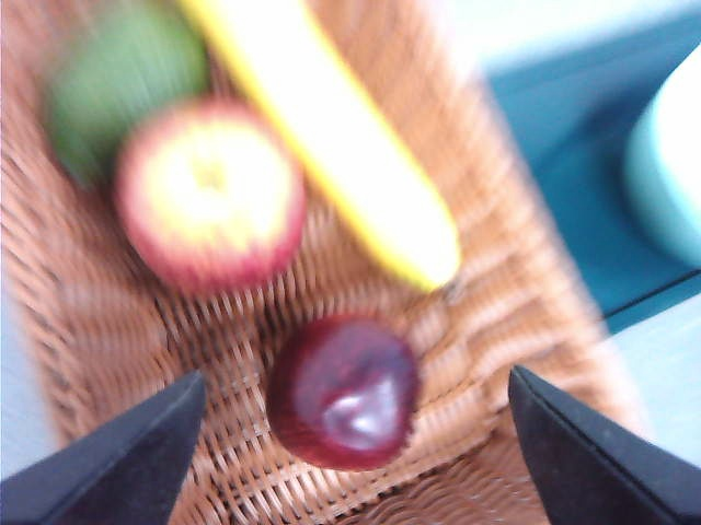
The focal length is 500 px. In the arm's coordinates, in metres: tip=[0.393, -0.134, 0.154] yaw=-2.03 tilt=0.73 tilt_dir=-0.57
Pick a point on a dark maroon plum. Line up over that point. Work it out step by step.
Dark maroon plum: pixel (344, 380)
Spot straight below the gripper: (346, 404)
Offset right in the picture ~ -0.001 m
Offset up in the picture ~ 0.007 m
Picture right, in the arm's axes = (cos(yaw), sin(yaw)) = (cos(-2.03), sin(-2.03)) = (-0.443, -0.896)
Picture up, in the arm's axes = (-sin(yaw), cos(yaw)) = (0.896, -0.443)
Move = offset right * picture right + offset up * picture up = -0.001 * (-0.443, -0.896) + 0.007 * (0.896, -0.443) = (0.007, -0.002) m
Target = tip + move = (0.393, -0.134) + (0.007, -0.002) = (0.400, -0.136) m
Distance to move = sqrt(0.007**2 + (-0.002)**2) = 0.007 m
Lined up before moving (within 0.02 m)? 0.007 < 0.02, so yes
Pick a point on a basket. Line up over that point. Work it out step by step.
Basket: pixel (113, 334)
Spot straight below the gripper: (346, 404)
Offset right in the picture ~ -0.093 m
Offset up in the picture ~ 0.029 m
Picture right, in the arm's axes = (cos(yaw), sin(yaw)) = (cos(-2.03), sin(-2.03)) = (-0.443, -0.896)
Picture up, in the arm's axes = (-sin(yaw), cos(yaw)) = (0.896, -0.443)
Move = offset right * picture right + offset up * picture up = -0.093 * (-0.443, -0.896) + 0.029 * (0.896, -0.443) = (0.067, 0.070) m
Target = tip + move = (0.393, -0.134) + (0.067, 0.070) = (0.460, -0.064) m
Distance to move = sqrt(0.067**2 + 0.070**2) = 0.097 m
Lined up before moving (within 0.02 m)? 0.097 >= 0.02, so no
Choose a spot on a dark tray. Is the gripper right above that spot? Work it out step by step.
Dark tray: pixel (573, 106)
Spot straight below the gripper: (346, 404)
Offset right in the picture ~ 0.143 m
Offset up in the picture ~ 0.183 m
Picture right, in the arm's axes = (cos(yaw), sin(yaw)) = (cos(-2.03), sin(-2.03)) = (-0.443, -0.896)
Picture up, in the arm's axes = (-sin(yaw), cos(yaw)) = (0.896, -0.443)
Move = offset right * picture right + offset up * picture up = 0.143 * (-0.443, -0.896) + 0.183 * (0.896, -0.443) = (0.101, -0.209) m
Target = tip + move = (0.393, -0.134) + (0.101, -0.209) = (0.494, -0.343) m
Distance to move = sqrt(0.101**2 + (-0.209)**2) = 0.232 m
Lined up (within 0.02 m)? 0.232 >= 0.02, so no
